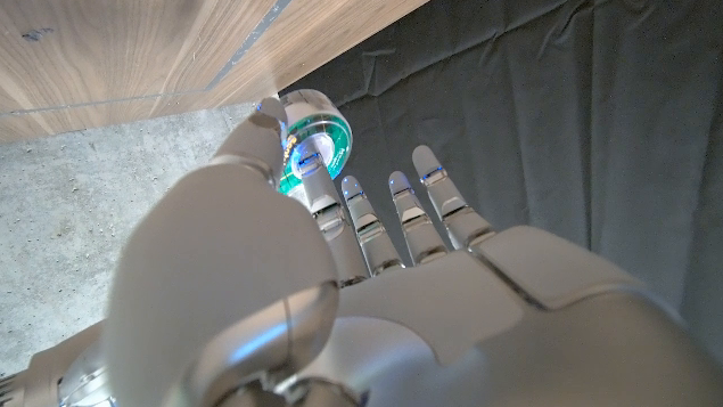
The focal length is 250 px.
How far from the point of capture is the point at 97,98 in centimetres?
40.1

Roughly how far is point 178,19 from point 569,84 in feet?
1.659

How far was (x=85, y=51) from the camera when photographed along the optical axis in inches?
10.50

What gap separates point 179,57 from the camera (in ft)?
1.142

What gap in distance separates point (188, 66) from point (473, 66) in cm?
47.0

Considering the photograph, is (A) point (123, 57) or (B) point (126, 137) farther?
(B) point (126, 137)

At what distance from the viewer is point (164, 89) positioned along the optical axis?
0.454 m

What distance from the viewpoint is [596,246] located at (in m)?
0.416

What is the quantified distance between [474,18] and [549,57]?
0.133 m

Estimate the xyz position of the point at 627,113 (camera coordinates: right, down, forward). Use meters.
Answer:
(0.354, -0.109, 0.348)

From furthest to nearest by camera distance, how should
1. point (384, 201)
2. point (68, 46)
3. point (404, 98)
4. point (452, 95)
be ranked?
point (384, 201), point (404, 98), point (452, 95), point (68, 46)

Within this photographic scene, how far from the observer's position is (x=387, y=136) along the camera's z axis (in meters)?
0.635

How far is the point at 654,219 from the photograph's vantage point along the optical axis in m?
0.361

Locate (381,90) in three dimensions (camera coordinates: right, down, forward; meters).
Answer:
(0.047, -0.242, 0.603)

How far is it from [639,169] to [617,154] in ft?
0.098

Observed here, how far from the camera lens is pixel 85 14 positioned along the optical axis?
0.215 m

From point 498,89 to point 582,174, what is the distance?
7.10 inches

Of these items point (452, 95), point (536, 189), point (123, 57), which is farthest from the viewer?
point (452, 95)

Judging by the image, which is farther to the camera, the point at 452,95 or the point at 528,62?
the point at 452,95

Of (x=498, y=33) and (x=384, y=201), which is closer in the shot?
(x=498, y=33)

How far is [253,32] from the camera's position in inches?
13.58

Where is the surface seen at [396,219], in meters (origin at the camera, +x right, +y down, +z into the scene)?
(0.098, 0.042, 0.711)

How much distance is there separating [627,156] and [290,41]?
522mm
